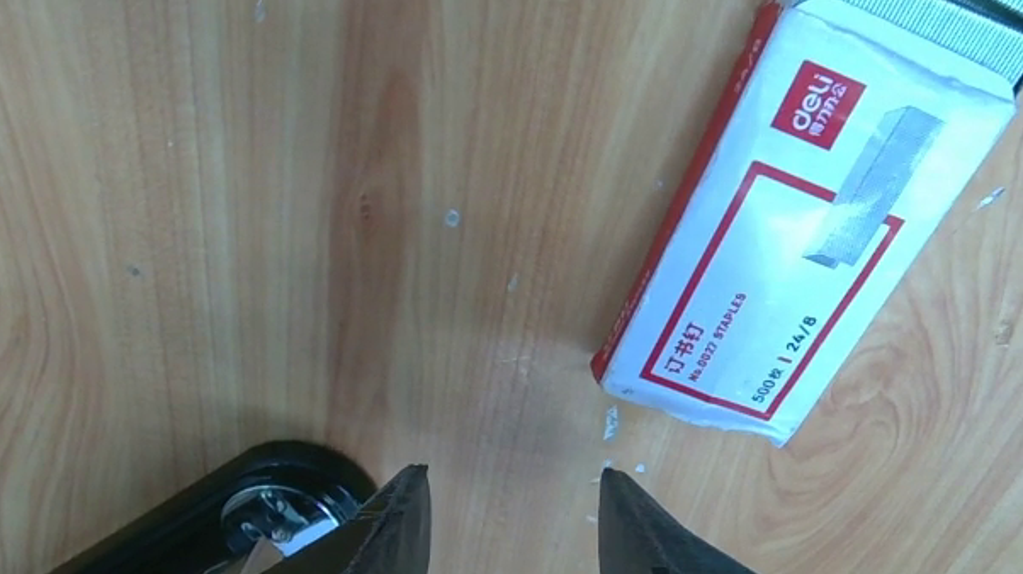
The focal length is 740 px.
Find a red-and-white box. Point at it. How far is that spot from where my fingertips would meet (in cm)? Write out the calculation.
Where the fingertips would meet: at (512, 483), depth ≈ 14.9 cm
Red-and-white box: at (859, 119), depth ≈ 10.8 cm
Ahead = object depth - fingertip depth = 10.8 - 14.9 = -4.1 cm
Right of the fingertips ≈ 5.2 cm
Down from the fingertips ≈ -5.9 cm
Distance = sqrt(ahead^2 + right^2 + down^2) = sqrt((-4.1)^2 + 5.2^2 + (-5.9)^2) = 8.9 cm
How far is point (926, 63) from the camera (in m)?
0.103
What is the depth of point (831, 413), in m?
0.150
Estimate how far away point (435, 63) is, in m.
0.119
